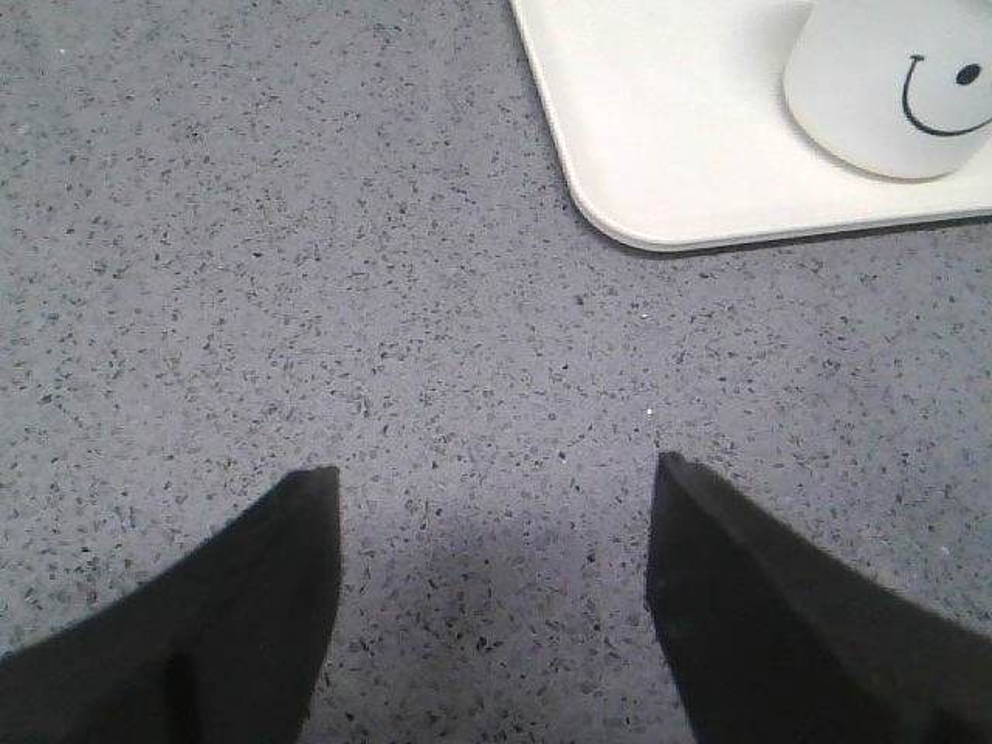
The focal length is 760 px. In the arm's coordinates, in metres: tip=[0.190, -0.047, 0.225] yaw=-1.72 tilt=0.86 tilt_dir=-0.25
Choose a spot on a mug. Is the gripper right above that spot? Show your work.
Mug: at (892, 84)
Going straight down, the gripper lands at: (432, 645)
Gap right in the picture ≈ 0.155 m
Gap up in the picture ≈ 0.195 m
Picture right, in the arm's axes = (cos(yaw), sin(yaw)) = (cos(-1.72), sin(-1.72)) = (-0.149, -0.989)
Picture up, in the arm's axes = (-sin(yaw), cos(yaw)) = (0.989, -0.149)
Move = gap right × picture right + gap up × picture up = 0.155 × (-0.149, -0.989) + 0.195 × (0.989, -0.149) = (0.170, -0.182) m
Target = tip + move = (0.190, -0.047) + (0.170, -0.182) = (0.360, -0.229) m
Distance to move = √(0.170² + (-0.182)²) = 0.249 m
Lined up (within 0.02 m)? 0.249 ≥ 0.02, so no
